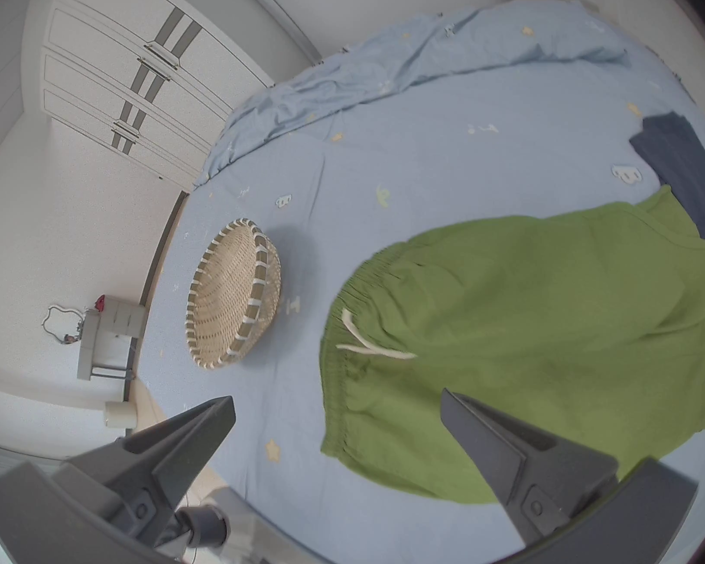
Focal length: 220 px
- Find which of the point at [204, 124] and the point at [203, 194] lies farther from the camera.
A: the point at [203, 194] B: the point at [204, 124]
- B: the point at [204, 124]
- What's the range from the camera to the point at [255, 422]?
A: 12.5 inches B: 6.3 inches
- A: 12.5 inches
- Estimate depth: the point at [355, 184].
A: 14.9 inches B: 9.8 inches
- A: 14.9 inches
